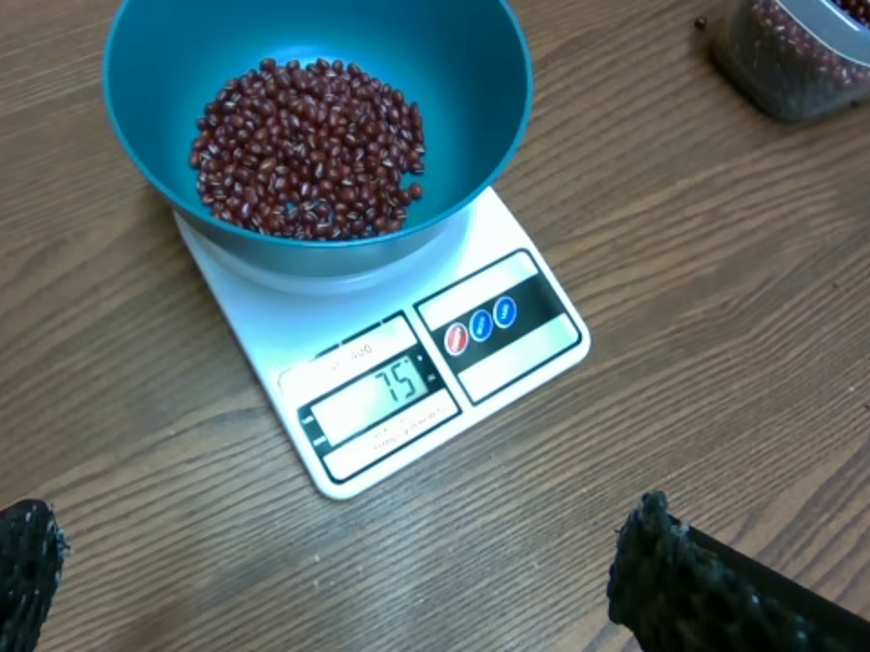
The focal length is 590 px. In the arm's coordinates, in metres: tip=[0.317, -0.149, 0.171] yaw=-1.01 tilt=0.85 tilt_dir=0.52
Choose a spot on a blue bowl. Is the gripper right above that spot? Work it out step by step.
Blue bowl: pixel (441, 47)
Spot straight below the gripper: (323, 558)
Gap right in the image: about 0.049 m
Gap up in the image: about 0.224 m
Image right, in the arm's axes = (cos(yaw), sin(yaw)) = (cos(-1.01), sin(-1.01)) = (0.532, -0.847)
Image up, in the arm's axes = (-sin(yaw), cos(yaw)) = (0.847, 0.532)
Move = gap right * image right + gap up * image up = 0.049 * (0.532, -0.847) + 0.224 * (0.847, 0.532) = (0.216, 0.078) m
Target = tip + move = (0.317, -0.149) + (0.216, 0.078) = (0.533, -0.071) m
Distance to move = sqrt(0.216^2 + 0.078^2) = 0.230 m
Lined up (within 0.02 m)? 0.230 >= 0.02, so no
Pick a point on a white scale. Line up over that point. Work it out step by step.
White scale: pixel (396, 350)
Spot straight below the gripper: (323, 558)
Gap right in the image: about 0.032 m
Gap up in the image: about 0.090 m
Image right, in the arm's axes = (cos(yaw), sin(yaw)) = (cos(-1.01), sin(-1.01)) = (0.532, -0.847)
Image up, in the arm's axes = (-sin(yaw), cos(yaw)) = (0.847, 0.532)
Move = gap right * image right + gap up * image up = 0.032 * (0.532, -0.847) + 0.090 * (0.847, 0.532) = (0.093, 0.021) m
Target = tip + move = (0.317, -0.149) + (0.093, 0.021) = (0.410, -0.128) m
Distance to move = sqrt(0.093^2 + 0.021^2) = 0.095 m
Lined up before the move (within 0.02 m)? 0.095 >= 0.02, so no
